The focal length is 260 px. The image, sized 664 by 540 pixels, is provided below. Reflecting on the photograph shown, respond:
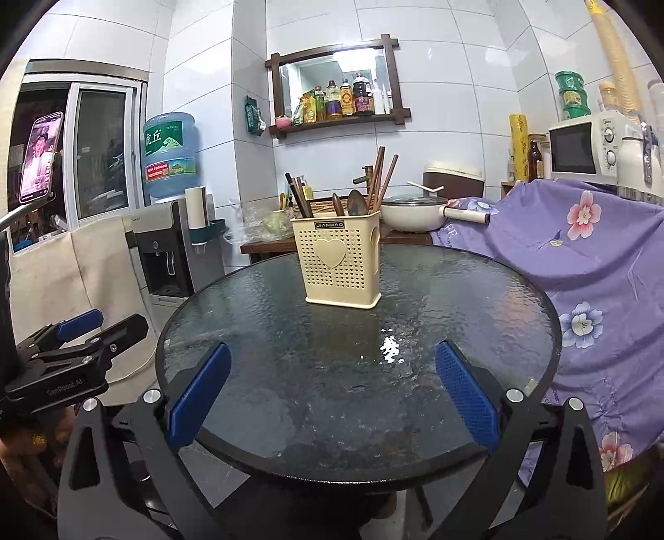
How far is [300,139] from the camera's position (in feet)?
4.326

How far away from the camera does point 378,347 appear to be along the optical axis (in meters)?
0.321

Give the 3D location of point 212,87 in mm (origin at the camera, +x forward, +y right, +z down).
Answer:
(912, -581, -880)

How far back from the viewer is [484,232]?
0.769 m

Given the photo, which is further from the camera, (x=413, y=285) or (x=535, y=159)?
(x=535, y=159)

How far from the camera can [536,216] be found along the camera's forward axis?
2.355 ft

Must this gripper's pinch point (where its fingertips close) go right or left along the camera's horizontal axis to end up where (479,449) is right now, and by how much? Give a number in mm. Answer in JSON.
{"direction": "right", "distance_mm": 121}

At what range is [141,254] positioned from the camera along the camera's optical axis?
0.963 metres

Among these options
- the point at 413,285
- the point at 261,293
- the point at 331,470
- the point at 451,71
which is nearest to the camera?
the point at 331,470

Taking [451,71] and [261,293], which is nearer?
[261,293]

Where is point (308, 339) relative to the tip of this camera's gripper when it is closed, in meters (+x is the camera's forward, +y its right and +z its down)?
(0.229, -0.034, 0.066)

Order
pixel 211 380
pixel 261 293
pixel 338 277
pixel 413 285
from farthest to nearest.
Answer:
pixel 261 293 > pixel 413 285 > pixel 338 277 > pixel 211 380

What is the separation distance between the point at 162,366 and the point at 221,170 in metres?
0.996

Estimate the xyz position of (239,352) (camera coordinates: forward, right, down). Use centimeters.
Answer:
(33.7, -13.3, 12.0)

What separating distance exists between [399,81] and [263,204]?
1020 millimetres

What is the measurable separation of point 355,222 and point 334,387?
0.236m

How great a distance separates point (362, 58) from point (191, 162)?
1.079 metres

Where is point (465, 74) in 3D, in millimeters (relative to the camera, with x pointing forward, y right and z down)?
(971, 747, -1083)

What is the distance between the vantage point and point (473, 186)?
989 millimetres

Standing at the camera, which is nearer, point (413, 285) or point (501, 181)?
point (413, 285)

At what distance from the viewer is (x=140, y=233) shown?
0.920 metres

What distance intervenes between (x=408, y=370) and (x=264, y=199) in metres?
1.214

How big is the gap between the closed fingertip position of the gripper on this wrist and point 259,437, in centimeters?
15.6

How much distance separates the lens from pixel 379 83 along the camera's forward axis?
111.9 cm

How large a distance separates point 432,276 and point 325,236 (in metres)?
0.272

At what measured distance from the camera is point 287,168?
138.8cm

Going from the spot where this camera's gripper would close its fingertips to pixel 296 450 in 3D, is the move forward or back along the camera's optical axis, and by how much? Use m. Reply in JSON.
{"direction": "forward", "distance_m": 0.052}
